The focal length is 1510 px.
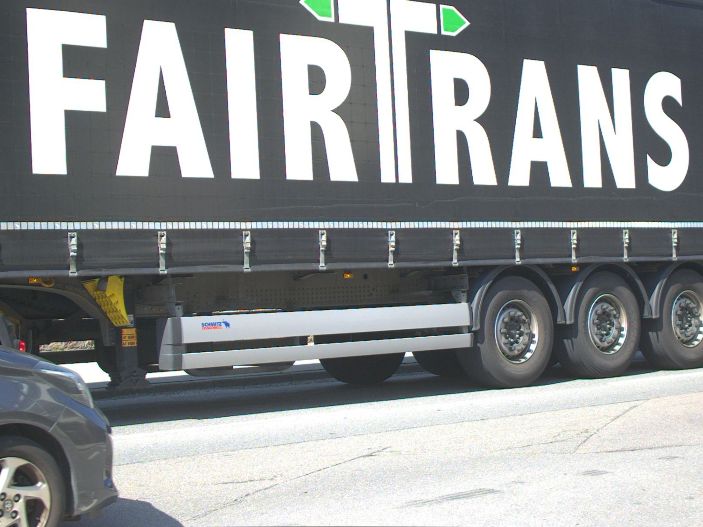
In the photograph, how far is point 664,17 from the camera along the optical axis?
1537 cm

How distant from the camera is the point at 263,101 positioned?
1203cm

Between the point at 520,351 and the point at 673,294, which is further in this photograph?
the point at 673,294

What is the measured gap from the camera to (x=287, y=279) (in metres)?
12.9

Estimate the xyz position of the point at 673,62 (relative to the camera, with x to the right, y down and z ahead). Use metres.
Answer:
(3.27, -2.03, 15.34)

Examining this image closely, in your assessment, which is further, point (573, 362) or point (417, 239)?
point (573, 362)

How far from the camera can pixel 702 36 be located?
15.7 m

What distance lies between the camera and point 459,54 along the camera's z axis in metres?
13.5

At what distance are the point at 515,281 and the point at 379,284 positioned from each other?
131cm

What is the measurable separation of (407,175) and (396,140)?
316 millimetres

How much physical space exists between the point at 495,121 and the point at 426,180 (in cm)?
105

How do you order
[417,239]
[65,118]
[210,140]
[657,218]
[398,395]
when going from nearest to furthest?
[65,118], [210,140], [417,239], [398,395], [657,218]

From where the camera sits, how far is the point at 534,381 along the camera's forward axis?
14026 mm

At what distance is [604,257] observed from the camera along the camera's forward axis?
14697 mm

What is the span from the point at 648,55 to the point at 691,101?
78cm

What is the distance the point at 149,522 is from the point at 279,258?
4433mm

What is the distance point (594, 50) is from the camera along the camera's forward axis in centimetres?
1456

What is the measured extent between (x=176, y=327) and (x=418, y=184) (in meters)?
2.48

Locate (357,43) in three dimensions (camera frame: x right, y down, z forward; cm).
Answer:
(5, -184, 1268)

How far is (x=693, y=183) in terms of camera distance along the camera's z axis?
1561 centimetres

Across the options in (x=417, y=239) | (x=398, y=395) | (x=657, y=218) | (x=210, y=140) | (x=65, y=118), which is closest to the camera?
(x=65, y=118)

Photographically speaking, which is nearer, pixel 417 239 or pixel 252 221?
pixel 252 221

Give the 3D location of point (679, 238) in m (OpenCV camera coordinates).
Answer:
(3.28, -0.25, 15.15)
